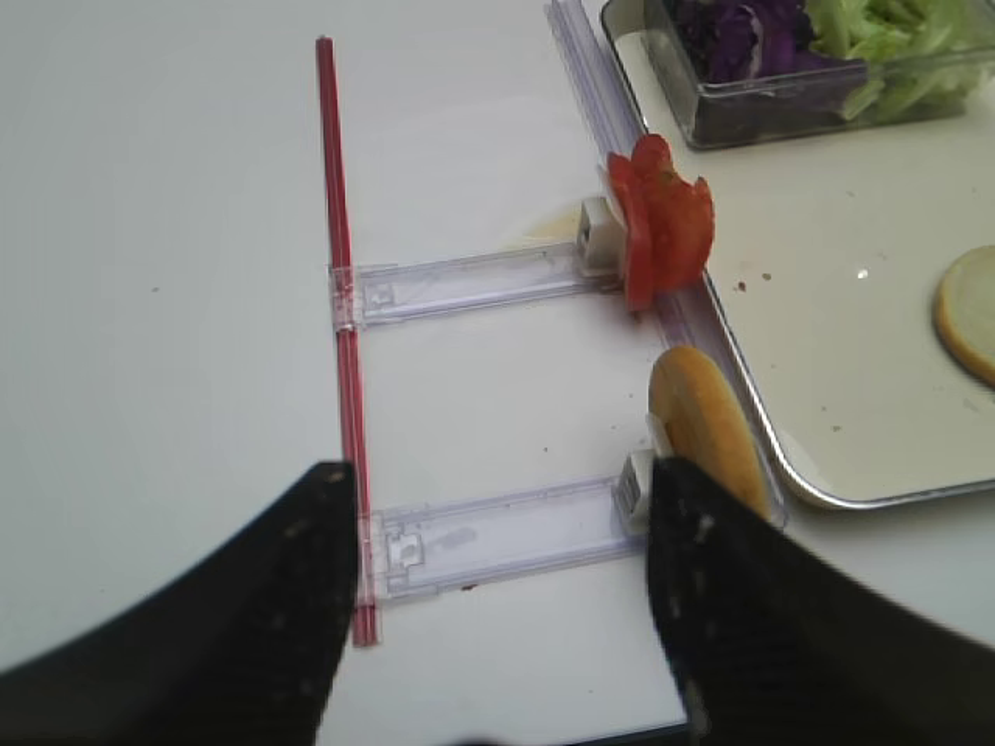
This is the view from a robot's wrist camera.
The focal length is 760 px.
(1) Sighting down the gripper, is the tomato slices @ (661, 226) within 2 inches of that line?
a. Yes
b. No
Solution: b.
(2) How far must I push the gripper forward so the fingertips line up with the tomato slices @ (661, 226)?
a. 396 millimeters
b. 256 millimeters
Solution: b.
